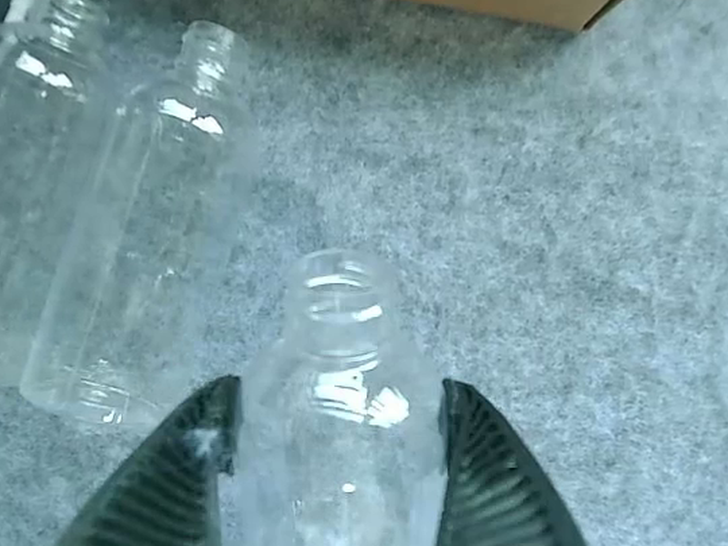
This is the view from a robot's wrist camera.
Compute the depth of the spot at pixel 673,108 in camera coordinates. Use cm. Roughly is fine.

Approx. 20 cm.

What's the distance from my viewpoint to the spot at pixel 127,175? Use cm. Roughly is fine.

Approx. 19 cm.

What's the distance to the spot at pixel 624,165 from the camera position? Use cm. Roughly is fine.

Approx. 20 cm.

Estimate the camera's range to the spot at pixel 577,429. Use cm. Roughly is fine.

Approx. 20 cm.

